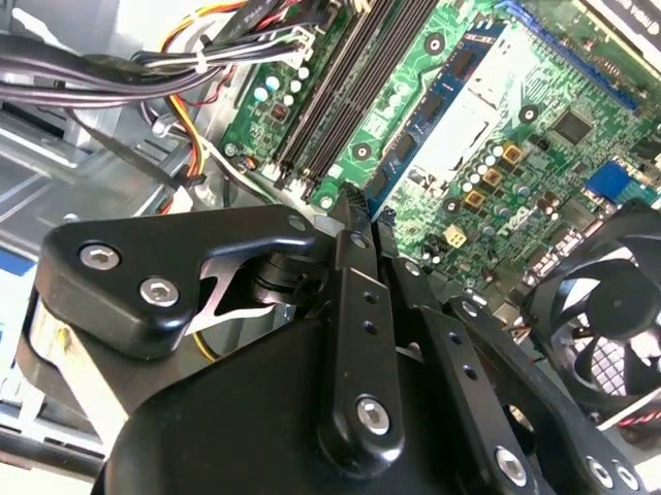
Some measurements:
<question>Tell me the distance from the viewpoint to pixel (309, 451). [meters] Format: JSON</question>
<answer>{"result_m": 0.061}</answer>
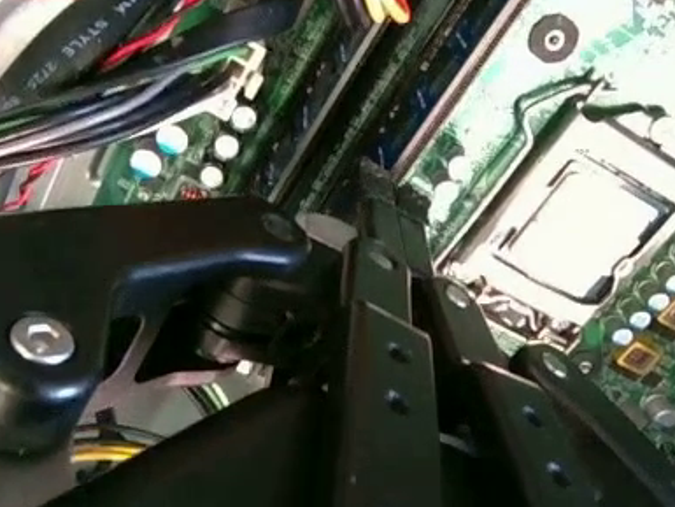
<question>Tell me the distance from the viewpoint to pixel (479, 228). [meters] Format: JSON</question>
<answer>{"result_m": 0.189}</answer>
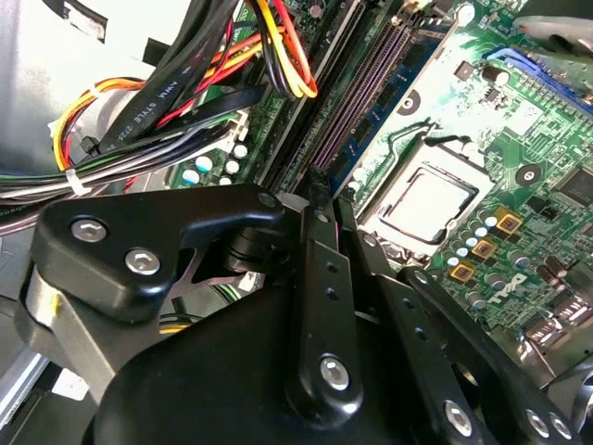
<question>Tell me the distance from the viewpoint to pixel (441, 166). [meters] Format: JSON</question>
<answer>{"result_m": 0.173}</answer>
